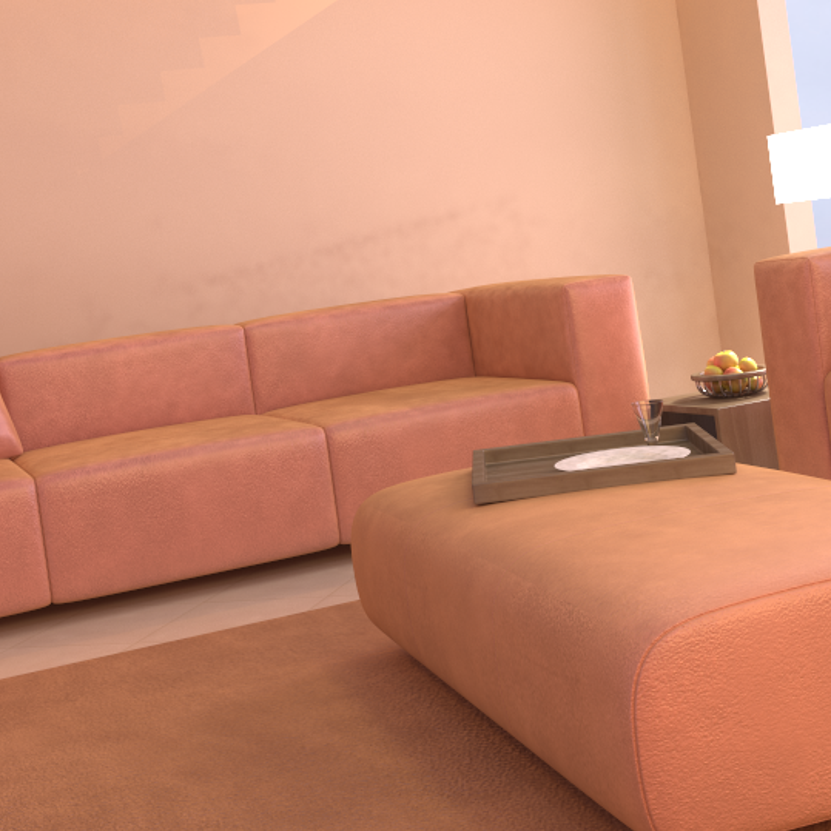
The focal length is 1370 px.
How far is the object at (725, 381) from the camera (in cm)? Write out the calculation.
Endpoints: (696, 387), (767, 380)
Actual size: about 20.5 cm
Apparent size = sqrt((767 - 696)^2 + (387 - 380)^2) = 71 px
Depth = focal length * actual size / apparent size = 1370 * 20.5 / 71 = 395.6 cm
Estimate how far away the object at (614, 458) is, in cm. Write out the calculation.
Endpoints: (555, 464), (690, 449)
Actual size: about 24.2 cm
Apparent size = sqrt((690 - 555)^2 + (464 - 449)^2) = 136 px
Depth = focal length * actual size / apparent size = 1370 * 24.2 / 136 = 243.8 cm
